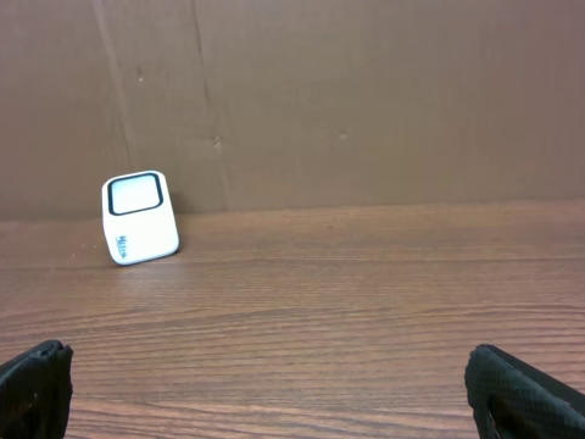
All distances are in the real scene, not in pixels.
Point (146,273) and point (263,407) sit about 263 mm from each other.
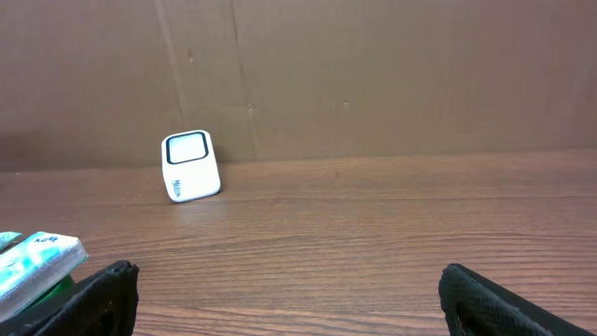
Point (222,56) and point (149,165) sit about 316 mm from each other.
